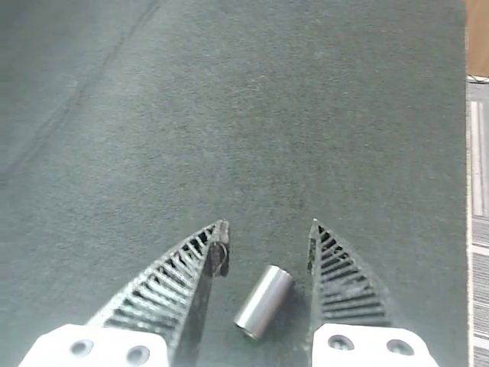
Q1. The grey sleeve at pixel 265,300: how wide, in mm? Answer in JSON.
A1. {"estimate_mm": 15}

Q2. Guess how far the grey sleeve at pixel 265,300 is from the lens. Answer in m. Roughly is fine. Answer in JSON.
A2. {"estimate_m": 0.16}

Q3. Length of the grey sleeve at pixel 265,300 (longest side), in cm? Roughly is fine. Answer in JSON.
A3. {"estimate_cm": 3}

